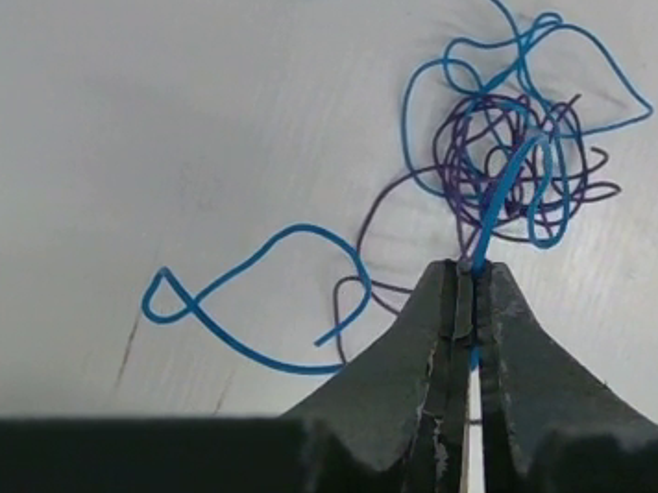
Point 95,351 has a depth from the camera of 0.350m.
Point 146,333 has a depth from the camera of 0.348m.
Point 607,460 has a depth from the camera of 0.031m.
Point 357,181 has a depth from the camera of 0.334m.
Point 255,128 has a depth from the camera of 0.334m.
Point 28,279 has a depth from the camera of 0.348m.
